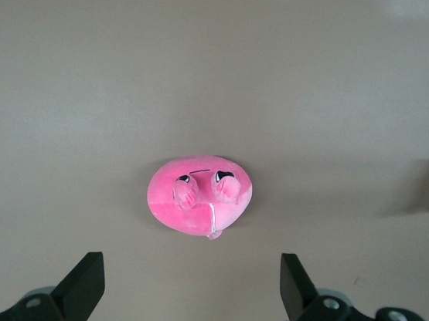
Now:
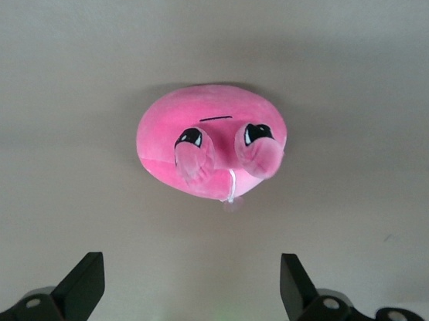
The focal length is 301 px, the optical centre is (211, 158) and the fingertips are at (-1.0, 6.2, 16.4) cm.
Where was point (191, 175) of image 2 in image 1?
[182, 199]
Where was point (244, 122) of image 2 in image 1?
[217, 171]
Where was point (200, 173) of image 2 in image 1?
[188, 197]
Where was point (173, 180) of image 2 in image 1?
[172, 218]
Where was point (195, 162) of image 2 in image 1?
[184, 190]
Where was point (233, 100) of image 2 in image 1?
[211, 161]
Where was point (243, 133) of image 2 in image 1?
[215, 175]
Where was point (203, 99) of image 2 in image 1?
[192, 160]
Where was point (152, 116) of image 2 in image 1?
[158, 174]
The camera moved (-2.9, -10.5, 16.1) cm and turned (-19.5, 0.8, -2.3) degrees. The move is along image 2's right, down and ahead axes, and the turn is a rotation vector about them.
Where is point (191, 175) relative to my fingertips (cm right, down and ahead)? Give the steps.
In image 1: (182, 199)
Lens distortion: small
Corrected for the turn = (182, 199) rotated by (19.5, -0.8, 2.3) degrees = (178, 94)
Disparity in y = 94 - 175 = -81 px
Pixels from centre = 94 - 158 = -64 px
Depth = (focal length · move down - pixels from centre · move ahead) / disparity = (301 · (-10.5) - (-64) · 16.1) / (-81) = (-3160.5 - (-1030.4)) / (-81) = -2130.1 / (-81) = 26.3 cm
Right of the camera = (x - centre x) · depth / focal length = (191 - 211) · 26.3 / 301 = -1.7 cm
Down from the camera = (y - centre y) · depth / focal length = (175 - 158) · 26.3 / 301 = 1.5 cm
From the fingertips = (right, down, depth) - fingertips = (-1.7, 1.5, 26.3) - (-1.0, 6.2, 16.4) = (-0.7, -4.7, 9.9) cm
Between the fingers? no
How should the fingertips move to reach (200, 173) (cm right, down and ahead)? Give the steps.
In image 1: (188, 197)
Lens distortion: small
Corrected for the turn = (188, 197) rotated by (19.5, -0.8, 2.3) degrees = (184, 92)
Disparity in y = 92 - 173 = -81 px
Pixels from centre = 92 - 158 = -66 px
Depth = (focal length · move down - pixels from centre · move ahead) / disparity = (301 · (-10.5) - (-66) · 16.1) / (-81) = (-3160.5 - (-1062.6)) / (-81) = -2097.9 / (-81) = 25.9 cm
Right of the camera = (x - centre x) · depth / focal length = (200 - 211) · 25.9 / 301 = -0.9 cm
Down from the camera = (y - centre y) · depth / focal length = (173 - 158) · 25.9 / 301 = 1.3 cm
From the fingertips = (right, down, depth) - fingertips = (-0.9, 1.3, 25.9) - (-1.0, 6.2, 16.4) = (0.1, -4.9, 9.5) cm
Between the fingers? no
